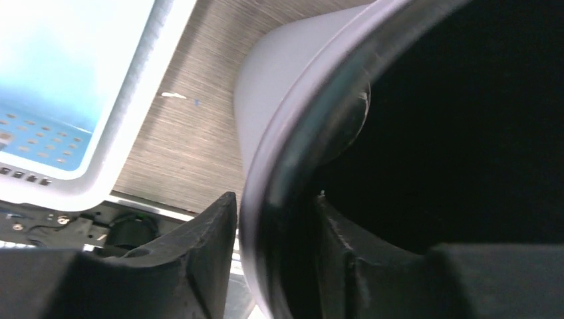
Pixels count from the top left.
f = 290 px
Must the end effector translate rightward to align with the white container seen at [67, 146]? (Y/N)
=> N
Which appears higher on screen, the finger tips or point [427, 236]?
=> the finger tips
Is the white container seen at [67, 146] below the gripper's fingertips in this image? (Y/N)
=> N
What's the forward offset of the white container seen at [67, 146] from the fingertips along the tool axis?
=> 12.0 centimeters
